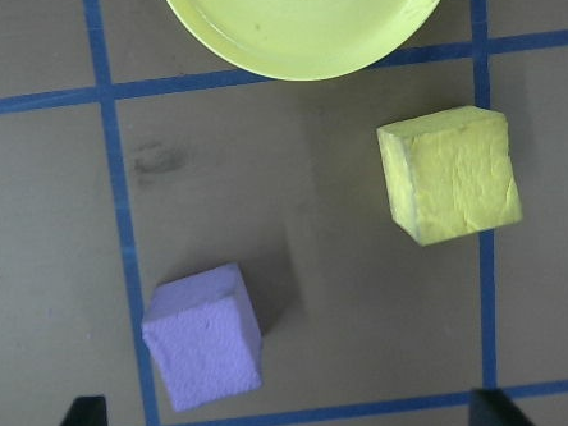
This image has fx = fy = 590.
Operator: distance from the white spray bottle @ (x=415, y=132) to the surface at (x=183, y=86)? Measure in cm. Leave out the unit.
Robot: no white spray bottle in view
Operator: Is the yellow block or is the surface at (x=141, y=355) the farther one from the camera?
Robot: surface at (x=141, y=355)
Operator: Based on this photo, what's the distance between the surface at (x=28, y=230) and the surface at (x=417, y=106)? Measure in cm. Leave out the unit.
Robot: 26.4
